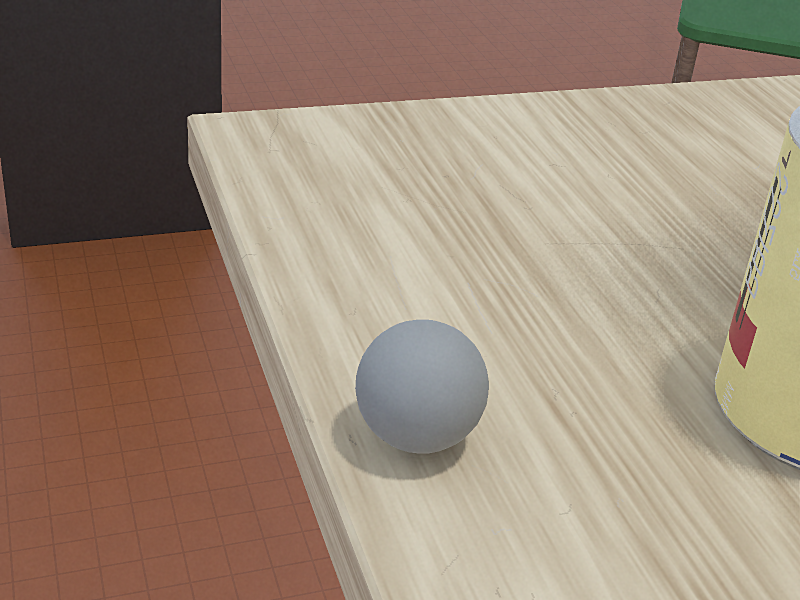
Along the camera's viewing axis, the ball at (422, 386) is 35.7cm out.
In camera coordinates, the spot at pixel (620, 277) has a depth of 48.3cm.
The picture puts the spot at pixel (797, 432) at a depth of 38.1cm.
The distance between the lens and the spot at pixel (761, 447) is 39.3cm.
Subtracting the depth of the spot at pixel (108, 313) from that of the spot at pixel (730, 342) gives -160.3cm.
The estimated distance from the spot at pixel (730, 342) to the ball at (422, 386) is 11.6cm.
